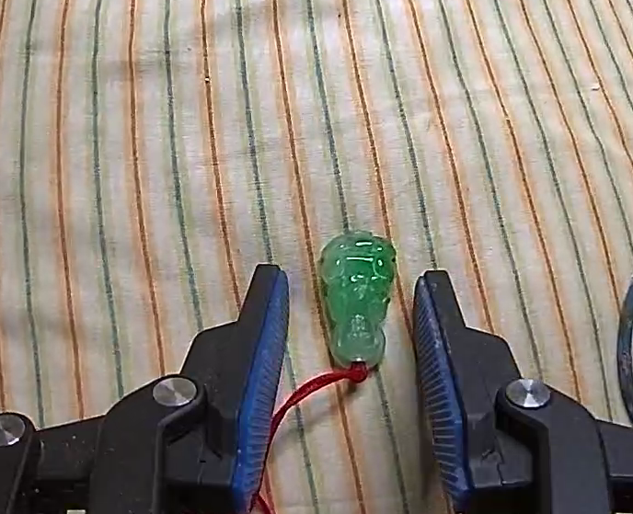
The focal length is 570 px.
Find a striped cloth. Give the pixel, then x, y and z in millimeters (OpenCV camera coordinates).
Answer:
(69,114), at (-60, -32, 124)

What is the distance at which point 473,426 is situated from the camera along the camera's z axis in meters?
0.08

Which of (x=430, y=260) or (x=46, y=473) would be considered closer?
(x=46, y=473)

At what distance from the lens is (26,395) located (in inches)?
4.34

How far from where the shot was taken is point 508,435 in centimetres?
7.9

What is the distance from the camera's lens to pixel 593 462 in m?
0.07

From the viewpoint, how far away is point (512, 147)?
138 mm

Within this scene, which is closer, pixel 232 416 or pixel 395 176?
pixel 232 416

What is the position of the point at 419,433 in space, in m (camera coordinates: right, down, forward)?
(0.022, 0.040, 0.121)

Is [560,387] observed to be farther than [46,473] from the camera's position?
Yes

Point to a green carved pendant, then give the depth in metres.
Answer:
(354, 312), 0.124 metres

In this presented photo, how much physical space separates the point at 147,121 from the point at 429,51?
0.07 metres

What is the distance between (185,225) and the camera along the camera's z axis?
12.4 cm

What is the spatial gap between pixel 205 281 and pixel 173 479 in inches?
2.23

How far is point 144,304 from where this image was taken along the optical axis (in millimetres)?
119

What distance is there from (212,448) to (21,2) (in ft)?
0.41

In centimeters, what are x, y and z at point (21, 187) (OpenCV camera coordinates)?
(-6.9, -1.3, 11.9)

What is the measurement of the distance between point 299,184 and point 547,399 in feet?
0.24

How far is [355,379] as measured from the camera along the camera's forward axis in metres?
0.12
